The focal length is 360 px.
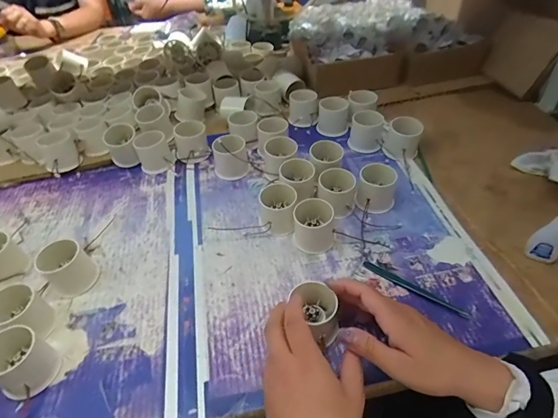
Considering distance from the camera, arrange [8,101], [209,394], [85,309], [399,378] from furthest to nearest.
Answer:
1. [8,101]
2. [85,309]
3. [209,394]
4. [399,378]

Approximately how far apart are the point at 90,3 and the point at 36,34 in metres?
0.287

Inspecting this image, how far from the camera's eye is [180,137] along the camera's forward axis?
58.7cm

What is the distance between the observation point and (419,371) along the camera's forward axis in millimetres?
307

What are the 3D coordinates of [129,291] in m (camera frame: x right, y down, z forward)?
(-0.185, 0.101, 0.449)

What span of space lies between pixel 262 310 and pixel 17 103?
632 mm

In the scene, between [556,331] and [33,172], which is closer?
[556,331]

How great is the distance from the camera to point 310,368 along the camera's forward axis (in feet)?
0.969

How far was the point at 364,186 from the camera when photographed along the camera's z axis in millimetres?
510

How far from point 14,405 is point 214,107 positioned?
1.887 feet

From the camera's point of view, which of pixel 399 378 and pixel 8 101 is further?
pixel 8 101

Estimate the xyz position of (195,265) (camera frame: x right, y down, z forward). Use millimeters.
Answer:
(-108, 74, 472)

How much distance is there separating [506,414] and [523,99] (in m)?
0.662

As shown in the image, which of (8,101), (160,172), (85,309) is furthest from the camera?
(8,101)

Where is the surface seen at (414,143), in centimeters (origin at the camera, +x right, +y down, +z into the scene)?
(21.7, -10.6, 58.3)

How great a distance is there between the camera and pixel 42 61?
734mm

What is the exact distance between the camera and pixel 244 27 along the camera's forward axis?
2.903 feet

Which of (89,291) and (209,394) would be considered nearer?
(209,394)

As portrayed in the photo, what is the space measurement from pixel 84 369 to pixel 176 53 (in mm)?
668

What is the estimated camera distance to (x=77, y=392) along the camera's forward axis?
366mm

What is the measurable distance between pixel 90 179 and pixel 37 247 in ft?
0.493

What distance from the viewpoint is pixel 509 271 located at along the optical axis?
44.0 centimetres

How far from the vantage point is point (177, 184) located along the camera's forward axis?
0.575 m
